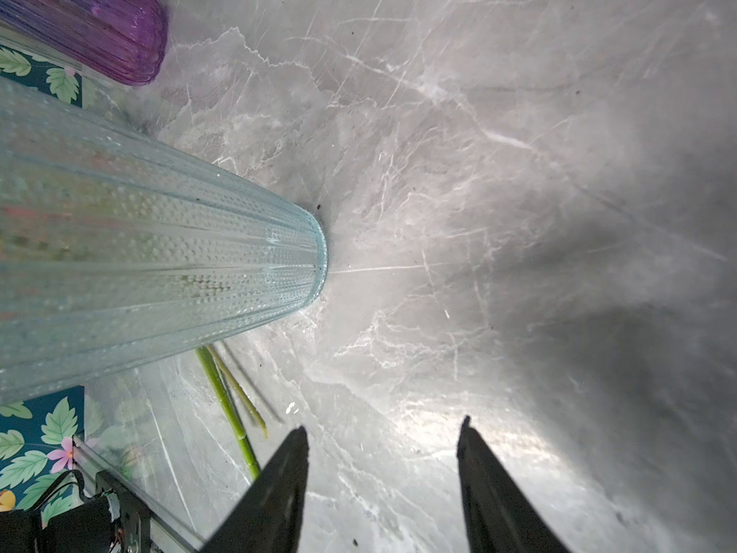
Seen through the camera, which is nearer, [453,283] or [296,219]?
[453,283]

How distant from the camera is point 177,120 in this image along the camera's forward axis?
336 mm

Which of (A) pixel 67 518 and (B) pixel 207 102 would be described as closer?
(B) pixel 207 102

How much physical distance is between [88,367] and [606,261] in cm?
17.8

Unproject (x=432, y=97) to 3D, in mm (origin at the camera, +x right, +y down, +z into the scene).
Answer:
(32, -83, 149)

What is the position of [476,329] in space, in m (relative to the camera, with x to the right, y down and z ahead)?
(0.048, 0.022, 0.136)

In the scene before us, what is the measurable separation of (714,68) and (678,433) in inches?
4.23

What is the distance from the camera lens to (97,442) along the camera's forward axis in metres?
0.534

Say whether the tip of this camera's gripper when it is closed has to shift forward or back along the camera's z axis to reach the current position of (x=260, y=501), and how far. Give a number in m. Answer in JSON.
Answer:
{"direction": "back", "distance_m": 0.029}

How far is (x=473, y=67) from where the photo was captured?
13.7cm

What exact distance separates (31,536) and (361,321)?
1.612 feet

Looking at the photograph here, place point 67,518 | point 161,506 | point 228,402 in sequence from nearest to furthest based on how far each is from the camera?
point 228,402 < point 161,506 < point 67,518

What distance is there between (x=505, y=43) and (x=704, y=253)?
0.104 m

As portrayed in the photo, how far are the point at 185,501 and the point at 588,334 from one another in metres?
0.389

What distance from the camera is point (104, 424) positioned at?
506mm

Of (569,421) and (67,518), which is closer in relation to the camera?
(569,421)

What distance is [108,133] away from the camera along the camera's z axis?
10.5cm

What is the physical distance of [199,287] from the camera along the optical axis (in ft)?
0.409

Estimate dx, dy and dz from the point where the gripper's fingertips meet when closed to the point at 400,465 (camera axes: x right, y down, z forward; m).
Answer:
(0.015, 0.043, 0.066)

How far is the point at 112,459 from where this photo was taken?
47.7 cm

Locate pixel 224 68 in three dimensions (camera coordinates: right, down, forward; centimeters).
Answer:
(-12.8, -17.4, 27.7)

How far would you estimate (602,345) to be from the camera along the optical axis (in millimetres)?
108

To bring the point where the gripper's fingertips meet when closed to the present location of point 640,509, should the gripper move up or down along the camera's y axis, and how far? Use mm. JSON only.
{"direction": "down", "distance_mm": 25}

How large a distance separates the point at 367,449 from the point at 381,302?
7.8cm

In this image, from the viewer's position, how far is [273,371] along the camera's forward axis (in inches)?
9.06

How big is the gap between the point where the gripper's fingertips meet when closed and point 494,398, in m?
0.063

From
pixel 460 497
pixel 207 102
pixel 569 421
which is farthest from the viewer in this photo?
pixel 207 102
